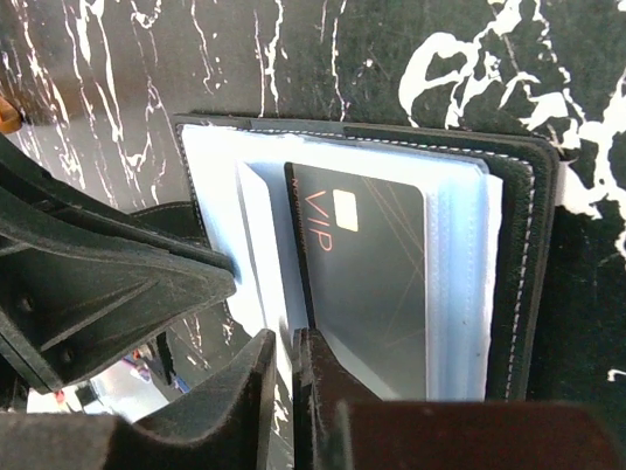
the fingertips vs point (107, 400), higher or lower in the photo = Higher
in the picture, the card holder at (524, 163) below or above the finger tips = Above
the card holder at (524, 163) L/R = Right
